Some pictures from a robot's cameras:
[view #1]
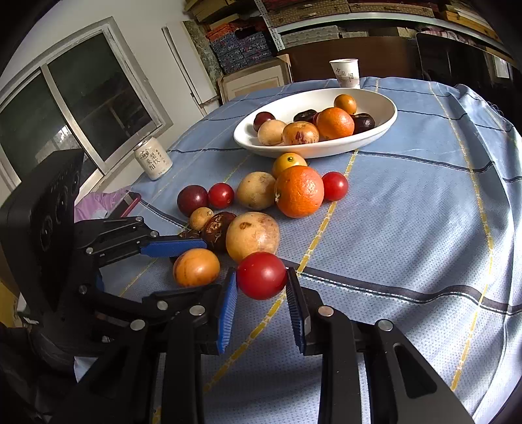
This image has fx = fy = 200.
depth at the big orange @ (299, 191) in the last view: 15.5 centimeters
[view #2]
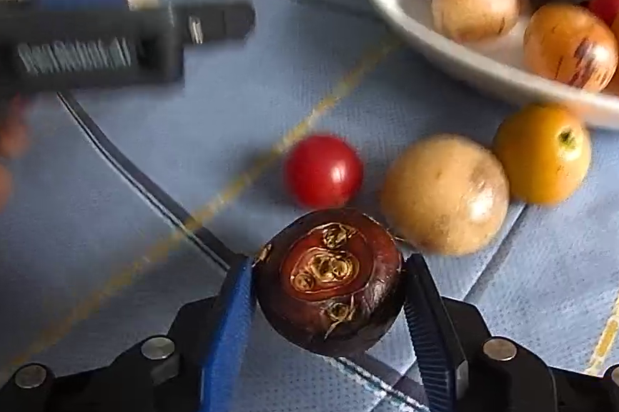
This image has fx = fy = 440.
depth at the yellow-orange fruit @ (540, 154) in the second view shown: 13.5 centimeters
